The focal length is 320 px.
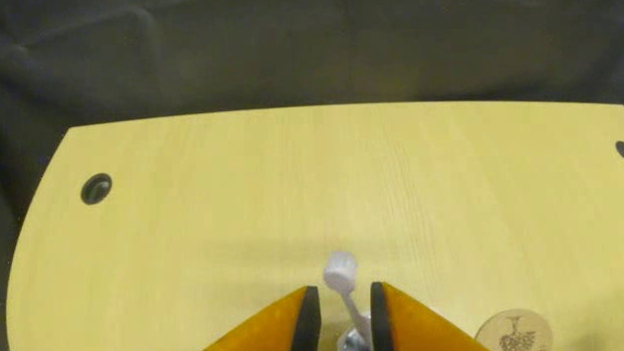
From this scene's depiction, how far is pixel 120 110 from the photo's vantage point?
0.577 m

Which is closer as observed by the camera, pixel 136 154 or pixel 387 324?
pixel 387 324

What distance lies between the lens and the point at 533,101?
0.509 m

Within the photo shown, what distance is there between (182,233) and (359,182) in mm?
242

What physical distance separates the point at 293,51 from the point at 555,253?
521mm

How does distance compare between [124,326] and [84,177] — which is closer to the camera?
[124,326]

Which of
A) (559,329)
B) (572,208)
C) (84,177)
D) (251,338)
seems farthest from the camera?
(84,177)

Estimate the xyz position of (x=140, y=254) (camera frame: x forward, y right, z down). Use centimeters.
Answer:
(35.1, -22.0, 11.7)

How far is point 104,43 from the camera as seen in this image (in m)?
0.456

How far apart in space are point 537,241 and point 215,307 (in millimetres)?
393

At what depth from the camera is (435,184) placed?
1.303ft

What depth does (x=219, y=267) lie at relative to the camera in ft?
1.115

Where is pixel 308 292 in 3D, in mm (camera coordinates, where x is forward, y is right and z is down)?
(142, -3, 64)

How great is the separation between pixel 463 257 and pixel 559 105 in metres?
0.469

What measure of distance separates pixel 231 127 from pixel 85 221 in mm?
296

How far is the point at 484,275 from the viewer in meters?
0.302

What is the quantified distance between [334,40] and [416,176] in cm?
27.9

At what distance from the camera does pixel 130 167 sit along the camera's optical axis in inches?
17.81

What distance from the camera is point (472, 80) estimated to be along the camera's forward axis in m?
0.513

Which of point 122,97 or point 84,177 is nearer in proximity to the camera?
point 84,177

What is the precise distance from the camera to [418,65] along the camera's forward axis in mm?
496

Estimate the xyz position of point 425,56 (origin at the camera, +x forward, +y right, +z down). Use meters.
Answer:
(0.481, 0.193, -0.232)

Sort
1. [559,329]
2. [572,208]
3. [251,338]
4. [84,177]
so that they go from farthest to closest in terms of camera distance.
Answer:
[84,177], [572,208], [559,329], [251,338]
